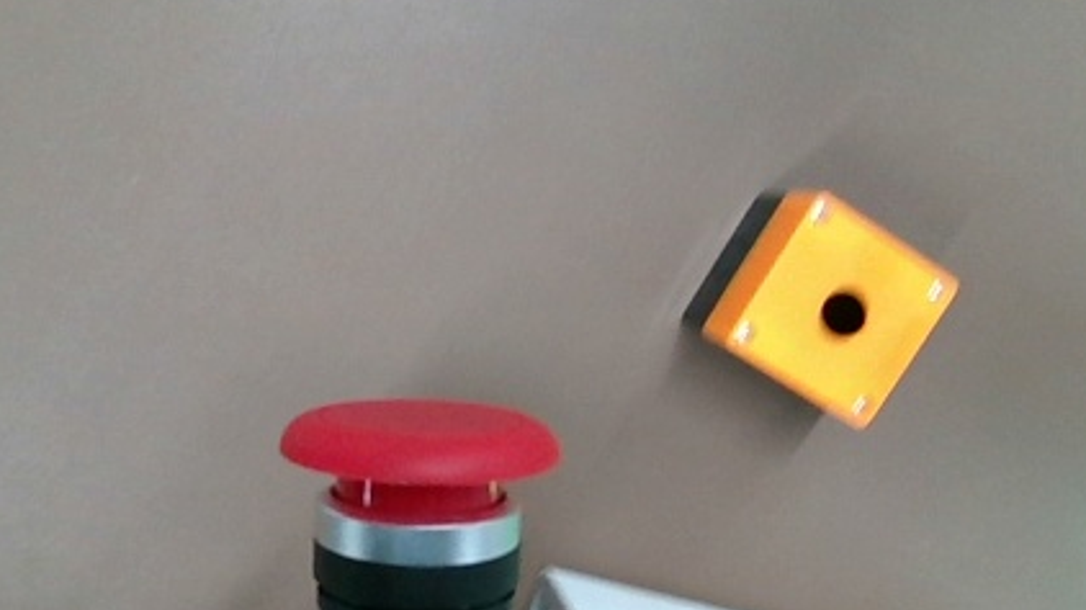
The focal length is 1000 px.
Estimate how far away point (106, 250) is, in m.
0.443
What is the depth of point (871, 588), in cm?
52.7
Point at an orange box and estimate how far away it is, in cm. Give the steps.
Position in the image: (817, 297)
Endpoints: (732, 241), (910, 360)
Size in pixels = √((910 - 732)² + (360 - 241)²) = 214 px
Actual size ≈ 9.8 cm
Distance from the camera = focal length · actual size / size in pixels = 1000 · 9.8 / 214 = 45.8 cm
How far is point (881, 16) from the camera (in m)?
0.454
